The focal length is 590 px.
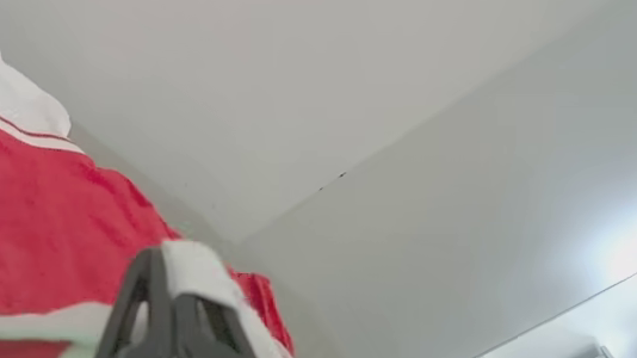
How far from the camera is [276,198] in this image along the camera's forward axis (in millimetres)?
926

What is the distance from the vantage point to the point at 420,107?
893mm

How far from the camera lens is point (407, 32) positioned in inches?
30.75

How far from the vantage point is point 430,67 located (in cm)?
83.7

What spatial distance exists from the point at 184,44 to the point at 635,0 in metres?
0.60

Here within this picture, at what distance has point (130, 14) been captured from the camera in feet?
2.01

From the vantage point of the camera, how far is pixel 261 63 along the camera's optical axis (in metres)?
0.73

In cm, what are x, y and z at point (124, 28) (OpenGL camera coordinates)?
(-21.0, 16.8, -62.0)

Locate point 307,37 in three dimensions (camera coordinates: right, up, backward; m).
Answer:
(-0.015, 0.171, -0.726)

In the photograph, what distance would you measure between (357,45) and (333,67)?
38mm

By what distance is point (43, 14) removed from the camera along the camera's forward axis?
0.57m

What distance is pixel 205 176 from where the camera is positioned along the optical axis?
0.83 meters

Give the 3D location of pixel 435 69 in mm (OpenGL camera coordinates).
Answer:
(150, 147, -844)

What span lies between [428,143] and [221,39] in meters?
0.39

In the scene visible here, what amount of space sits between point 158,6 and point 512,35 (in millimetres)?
474

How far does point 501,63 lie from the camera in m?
0.89
